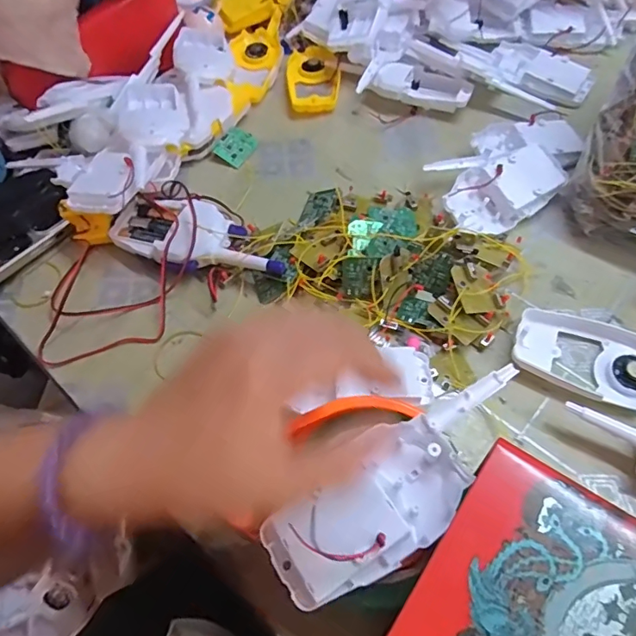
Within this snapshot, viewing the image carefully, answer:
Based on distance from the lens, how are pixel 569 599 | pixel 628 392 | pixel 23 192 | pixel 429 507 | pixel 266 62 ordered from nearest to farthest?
pixel 569 599 < pixel 429 507 < pixel 628 392 < pixel 23 192 < pixel 266 62

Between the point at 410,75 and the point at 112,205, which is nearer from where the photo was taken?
the point at 112,205

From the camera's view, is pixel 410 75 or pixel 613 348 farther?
pixel 410 75

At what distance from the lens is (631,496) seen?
31.8cm

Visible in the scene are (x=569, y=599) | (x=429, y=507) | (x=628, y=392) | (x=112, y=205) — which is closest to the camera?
(x=569, y=599)

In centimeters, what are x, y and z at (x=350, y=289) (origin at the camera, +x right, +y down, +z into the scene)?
(2.6, -2.3, 40.1)

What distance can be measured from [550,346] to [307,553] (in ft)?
0.79

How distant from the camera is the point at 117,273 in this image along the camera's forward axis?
0.45 metres

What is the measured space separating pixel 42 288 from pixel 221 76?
0.29 m

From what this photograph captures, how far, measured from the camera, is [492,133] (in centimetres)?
48.6

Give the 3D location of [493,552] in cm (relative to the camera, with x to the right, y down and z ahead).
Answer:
(8.0, 10.7, 22.3)

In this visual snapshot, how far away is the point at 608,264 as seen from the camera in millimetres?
414

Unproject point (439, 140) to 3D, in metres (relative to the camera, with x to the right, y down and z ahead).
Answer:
(0.124, -0.180, 0.496)

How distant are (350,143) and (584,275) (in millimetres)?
259

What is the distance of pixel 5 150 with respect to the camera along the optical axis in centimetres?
49.6

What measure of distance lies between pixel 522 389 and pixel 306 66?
1.442 feet

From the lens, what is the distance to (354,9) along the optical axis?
54.5cm

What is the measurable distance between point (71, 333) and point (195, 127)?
0.23 metres

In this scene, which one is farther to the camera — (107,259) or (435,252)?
(107,259)

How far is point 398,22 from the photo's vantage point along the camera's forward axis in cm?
55.0

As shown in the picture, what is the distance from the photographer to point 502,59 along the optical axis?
544mm

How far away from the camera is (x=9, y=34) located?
18.10 inches

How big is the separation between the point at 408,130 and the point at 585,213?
194 millimetres
